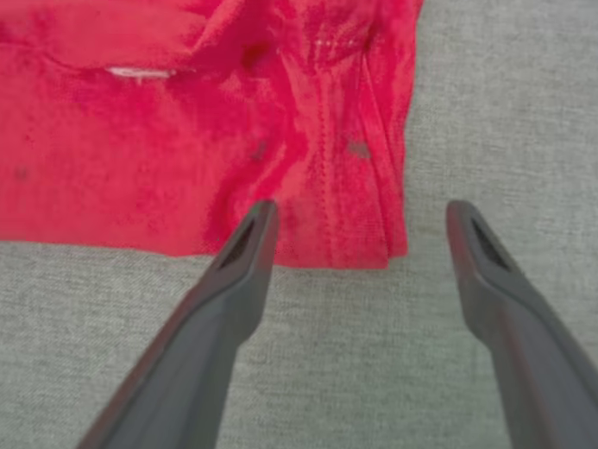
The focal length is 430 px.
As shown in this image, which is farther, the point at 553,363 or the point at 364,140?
the point at 364,140

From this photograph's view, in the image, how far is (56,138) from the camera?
142 mm

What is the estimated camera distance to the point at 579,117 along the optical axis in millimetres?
138

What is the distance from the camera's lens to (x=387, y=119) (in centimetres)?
13.6

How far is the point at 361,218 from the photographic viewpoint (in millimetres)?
129

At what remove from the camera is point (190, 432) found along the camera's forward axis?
0.222ft

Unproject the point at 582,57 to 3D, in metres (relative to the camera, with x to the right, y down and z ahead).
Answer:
(0.104, -0.062, 0.139)

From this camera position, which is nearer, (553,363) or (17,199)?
(553,363)

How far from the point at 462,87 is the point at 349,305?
85 millimetres

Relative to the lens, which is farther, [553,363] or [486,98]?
[486,98]

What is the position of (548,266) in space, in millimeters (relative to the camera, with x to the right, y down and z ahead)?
(85, 15, 137)

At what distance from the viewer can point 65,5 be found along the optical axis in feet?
0.422

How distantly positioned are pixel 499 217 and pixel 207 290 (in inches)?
4.02

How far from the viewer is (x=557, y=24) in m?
0.140

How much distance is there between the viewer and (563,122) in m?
0.138

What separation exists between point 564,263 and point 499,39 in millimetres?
84

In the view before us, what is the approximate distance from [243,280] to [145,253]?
0.229 feet

